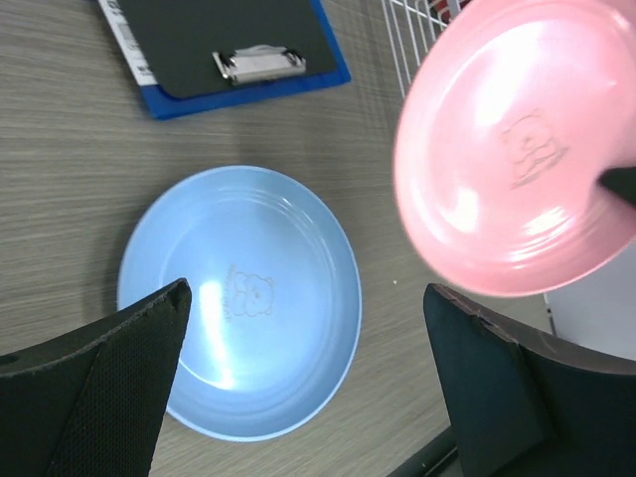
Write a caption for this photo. A gripper's view of a pink plate and a light blue plate over a wood-grain surface, with a clipboard nearby.
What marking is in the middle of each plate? Each plate has a faint outline drawing of a cartoon animal with some lettering beside it.
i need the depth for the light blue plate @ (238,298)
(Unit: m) 0.291
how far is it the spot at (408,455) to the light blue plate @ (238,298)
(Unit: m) 0.252
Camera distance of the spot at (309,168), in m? 0.373
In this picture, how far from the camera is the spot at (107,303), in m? 0.244
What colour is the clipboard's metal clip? The clip is silver.
